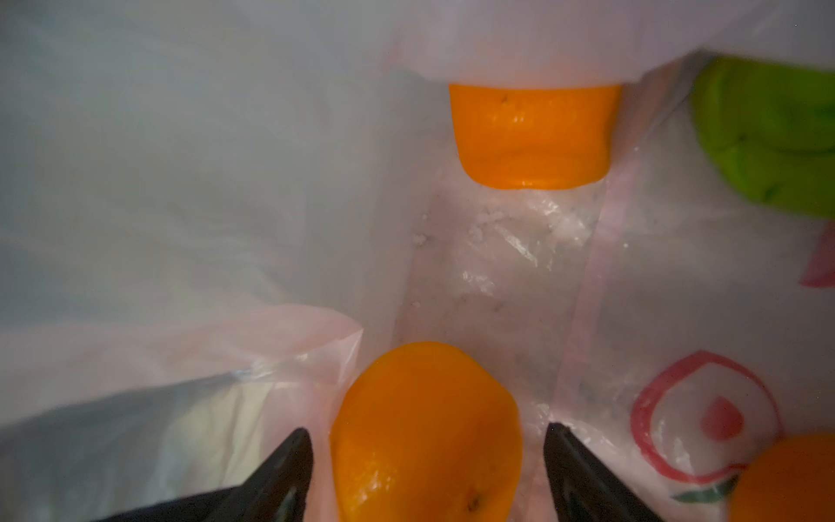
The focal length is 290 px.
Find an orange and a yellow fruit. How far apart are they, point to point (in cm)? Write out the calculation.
Orange: pixel (427, 430), depth ≈ 9.3 cm
Yellow fruit: pixel (761, 495), depth ≈ 10.1 cm
Difference across the image ≈ 11.8 cm
Depth difference = 10.1 − 9.3 = 0.8 cm
Distance = √(difference across the image² + depth difference²) = √(11.8² + 0.8²) = 11.8 cm
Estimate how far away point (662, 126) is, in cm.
12.0
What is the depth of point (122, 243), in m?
0.248
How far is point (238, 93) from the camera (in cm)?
20.2
